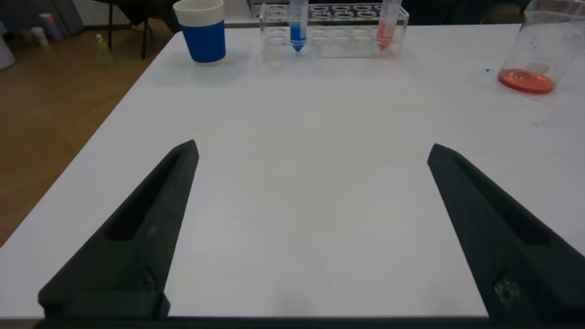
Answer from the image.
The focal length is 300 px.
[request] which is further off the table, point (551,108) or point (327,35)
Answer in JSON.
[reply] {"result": "point (327,35)"}
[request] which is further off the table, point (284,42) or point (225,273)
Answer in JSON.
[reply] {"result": "point (284,42)"}
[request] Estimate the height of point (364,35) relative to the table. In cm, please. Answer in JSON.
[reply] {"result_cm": 3}
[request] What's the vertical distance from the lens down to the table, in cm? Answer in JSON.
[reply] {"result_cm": 22}
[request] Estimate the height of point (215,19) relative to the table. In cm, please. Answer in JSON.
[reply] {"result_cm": 7}
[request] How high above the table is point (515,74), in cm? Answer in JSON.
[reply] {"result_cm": 2}
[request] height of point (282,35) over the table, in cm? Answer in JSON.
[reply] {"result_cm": 3}
